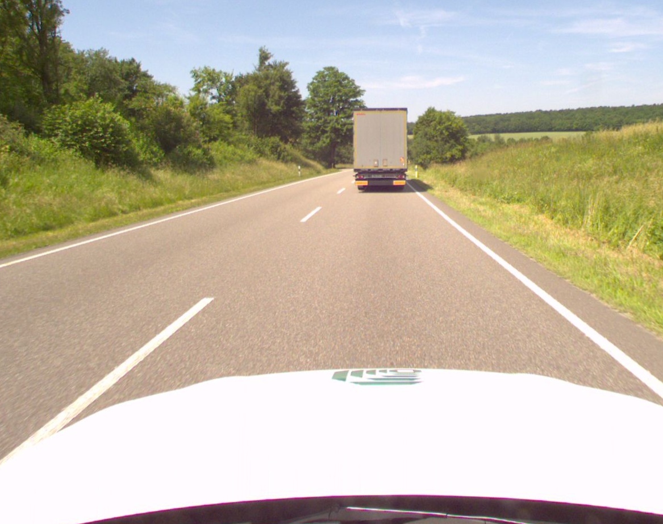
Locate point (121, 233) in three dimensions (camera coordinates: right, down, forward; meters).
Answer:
(-4.49, -0.66, 12.34)

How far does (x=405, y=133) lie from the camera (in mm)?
24298

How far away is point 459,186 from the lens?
28.4 metres

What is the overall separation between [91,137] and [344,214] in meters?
13.2

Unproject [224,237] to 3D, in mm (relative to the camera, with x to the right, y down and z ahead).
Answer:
(-2128, -522, 11366)

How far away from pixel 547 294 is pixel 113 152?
21647 mm

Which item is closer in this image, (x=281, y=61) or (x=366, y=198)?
(x=366, y=198)

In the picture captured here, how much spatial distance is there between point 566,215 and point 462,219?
2.57 meters

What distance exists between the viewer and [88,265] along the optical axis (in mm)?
8647

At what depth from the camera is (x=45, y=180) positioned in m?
18.4

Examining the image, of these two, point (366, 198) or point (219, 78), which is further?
point (219, 78)

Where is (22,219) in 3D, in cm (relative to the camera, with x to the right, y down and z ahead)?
(-728, -108, 1363)

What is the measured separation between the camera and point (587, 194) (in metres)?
12.0

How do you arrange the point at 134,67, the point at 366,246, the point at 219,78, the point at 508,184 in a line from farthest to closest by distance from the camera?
1. the point at 134,67
2. the point at 219,78
3. the point at 508,184
4. the point at 366,246

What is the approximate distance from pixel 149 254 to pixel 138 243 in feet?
4.76

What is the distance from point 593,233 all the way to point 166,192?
16.4 meters

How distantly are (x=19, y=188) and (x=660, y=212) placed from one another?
640 inches

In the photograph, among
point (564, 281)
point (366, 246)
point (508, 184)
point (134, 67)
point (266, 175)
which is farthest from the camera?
point (134, 67)

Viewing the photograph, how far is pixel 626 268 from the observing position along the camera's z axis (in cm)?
744

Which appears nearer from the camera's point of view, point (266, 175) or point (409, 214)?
point (409, 214)

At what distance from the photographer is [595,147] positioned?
2112 centimetres

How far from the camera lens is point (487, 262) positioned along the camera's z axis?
800 cm

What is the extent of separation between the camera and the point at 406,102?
23932 mm
